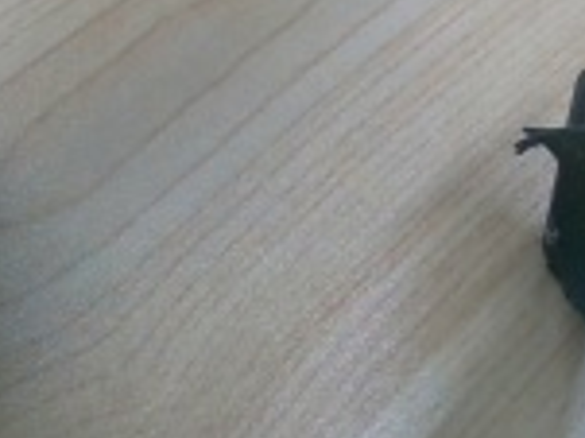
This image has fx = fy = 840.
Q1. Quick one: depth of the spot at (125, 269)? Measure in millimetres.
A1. 103

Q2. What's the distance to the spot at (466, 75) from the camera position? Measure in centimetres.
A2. 11.9

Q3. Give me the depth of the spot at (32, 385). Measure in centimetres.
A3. 9.8

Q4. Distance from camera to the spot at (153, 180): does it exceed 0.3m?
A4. No

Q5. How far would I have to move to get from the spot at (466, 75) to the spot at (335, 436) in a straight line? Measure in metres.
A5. 0.052

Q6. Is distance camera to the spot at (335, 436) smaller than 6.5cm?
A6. No

